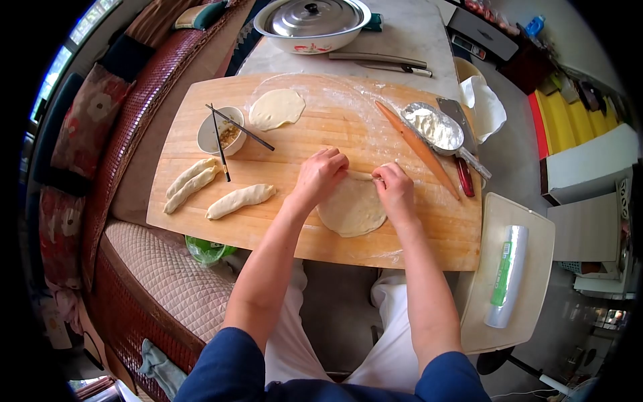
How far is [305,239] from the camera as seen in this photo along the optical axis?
1.413 ft

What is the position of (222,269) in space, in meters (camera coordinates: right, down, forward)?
(-0.437, 0.234, 0.706)

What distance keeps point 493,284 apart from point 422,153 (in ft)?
1.474

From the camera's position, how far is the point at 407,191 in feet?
1.197

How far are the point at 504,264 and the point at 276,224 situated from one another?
60.3 cm

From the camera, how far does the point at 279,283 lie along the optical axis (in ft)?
1.076

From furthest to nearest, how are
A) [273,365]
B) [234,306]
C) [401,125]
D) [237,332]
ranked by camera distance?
[401,125] > [273,365] > [234,306] > [237,332]

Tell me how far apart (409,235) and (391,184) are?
9.7 centimetres

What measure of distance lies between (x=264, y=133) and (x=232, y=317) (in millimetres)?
410

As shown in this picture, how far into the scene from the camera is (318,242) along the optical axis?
0.430 meters

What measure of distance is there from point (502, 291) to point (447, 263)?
0.227 meters

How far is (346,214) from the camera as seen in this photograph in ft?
1.412

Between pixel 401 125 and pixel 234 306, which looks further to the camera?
pixel 401 125

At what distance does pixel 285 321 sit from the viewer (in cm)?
36.2

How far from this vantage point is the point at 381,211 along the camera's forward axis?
0.436 metres

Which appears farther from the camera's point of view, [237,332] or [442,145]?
[442,145]

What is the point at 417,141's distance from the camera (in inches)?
17.07

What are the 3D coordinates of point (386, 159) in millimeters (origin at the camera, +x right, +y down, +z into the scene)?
(124, -117, 458)

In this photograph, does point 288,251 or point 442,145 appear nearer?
point 288,251

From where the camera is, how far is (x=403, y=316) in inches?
14.98

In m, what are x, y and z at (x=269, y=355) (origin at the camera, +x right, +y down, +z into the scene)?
(-0.124, 0.286, 0.319)

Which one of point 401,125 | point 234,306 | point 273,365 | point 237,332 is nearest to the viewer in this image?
point 237,332

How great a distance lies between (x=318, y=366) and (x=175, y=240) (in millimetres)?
779
